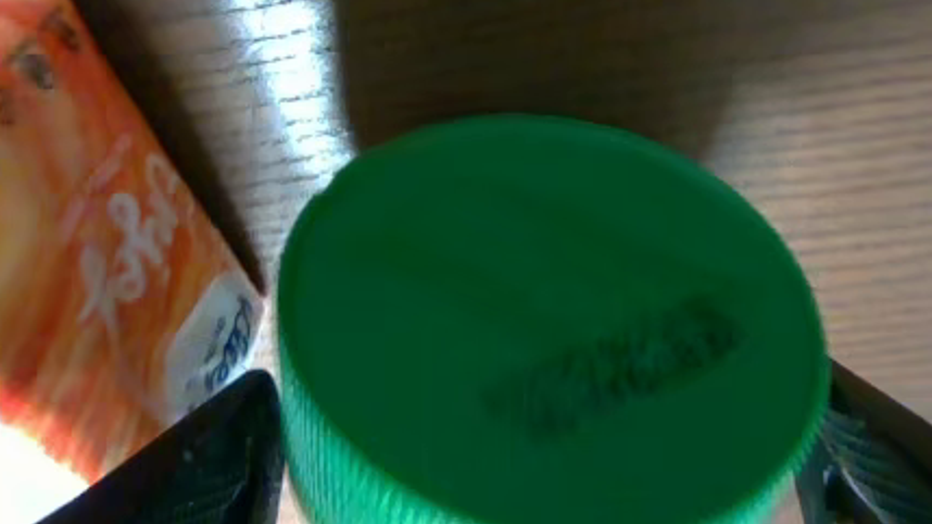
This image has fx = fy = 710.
> From the wrist camera's point of view, how high or low is the orange packet relative to the gripper's aim? Roughly is fine.
Up by 25 mm.
> From the wrist camera's point of view, how high or low is the green-lidded jar relative to the gripper's aim? Roughly is fine.
Up by 22 mm.
> Say the depth of the orange packet. Roughly is fine.
Approx. 77 mm.
> Lateral shift needed to align the end effector with the orange packet? Roughly is fine.
Left by 51 mm.
> From the jaws, how far left or right is the green-lidded jar? Roughly is fine.
Right by 4 mm.
